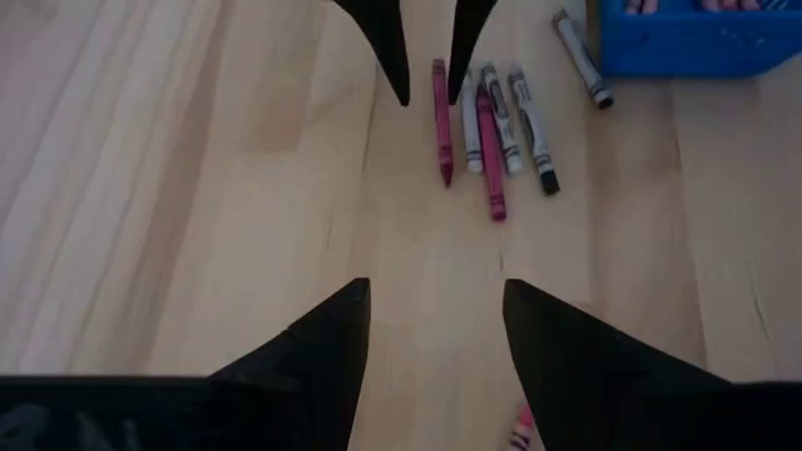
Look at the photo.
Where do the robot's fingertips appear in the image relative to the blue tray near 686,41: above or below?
Below
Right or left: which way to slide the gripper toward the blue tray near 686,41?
Right
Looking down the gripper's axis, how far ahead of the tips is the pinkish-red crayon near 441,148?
14.8 cm
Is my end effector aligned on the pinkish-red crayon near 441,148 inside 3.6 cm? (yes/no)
Yes
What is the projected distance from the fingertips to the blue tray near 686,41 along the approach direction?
13.2 cm
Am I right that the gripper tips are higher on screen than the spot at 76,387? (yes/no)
Yes
